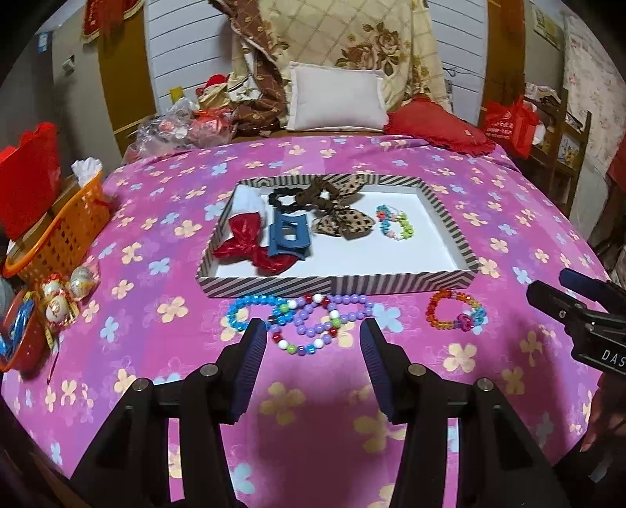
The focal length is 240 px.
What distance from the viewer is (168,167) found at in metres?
0.576

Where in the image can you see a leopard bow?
(340,219)

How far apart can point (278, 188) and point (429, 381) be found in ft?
1.276

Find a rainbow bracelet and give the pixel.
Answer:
(456, 315)

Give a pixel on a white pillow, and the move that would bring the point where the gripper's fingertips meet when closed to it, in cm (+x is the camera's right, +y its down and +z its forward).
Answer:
[337, 98], offset (9.3, -68.0, 65.3)

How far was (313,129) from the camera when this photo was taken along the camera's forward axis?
0.816 metres

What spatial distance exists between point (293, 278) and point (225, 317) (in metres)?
0.091

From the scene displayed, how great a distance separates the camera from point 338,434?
0.163 m

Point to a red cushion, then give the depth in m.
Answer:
(438, 127), 0.647 m

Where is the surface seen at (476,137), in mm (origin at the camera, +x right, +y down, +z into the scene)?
(561, -430, 605)

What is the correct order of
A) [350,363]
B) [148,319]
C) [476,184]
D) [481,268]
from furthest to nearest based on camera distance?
1. [476,184]
2. [481,268]
3. [148,319]
4. [350,363]

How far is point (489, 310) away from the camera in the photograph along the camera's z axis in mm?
236

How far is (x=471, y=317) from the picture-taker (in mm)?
224

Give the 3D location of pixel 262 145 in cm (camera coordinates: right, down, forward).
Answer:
(-14.6, -33.3, 62.1)

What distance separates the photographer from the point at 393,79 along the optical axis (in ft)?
2.636

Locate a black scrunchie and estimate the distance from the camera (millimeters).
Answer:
(284, 197), 402 millimeters

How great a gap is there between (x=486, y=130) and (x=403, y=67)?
2.052 ft

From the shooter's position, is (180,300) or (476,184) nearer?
(180,300)

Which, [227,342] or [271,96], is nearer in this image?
[227,342]

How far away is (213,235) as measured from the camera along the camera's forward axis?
0.287 meters

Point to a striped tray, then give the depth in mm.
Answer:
[274, 282], 241 mm

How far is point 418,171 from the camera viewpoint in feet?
1.609

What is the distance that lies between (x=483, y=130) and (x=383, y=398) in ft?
5.005
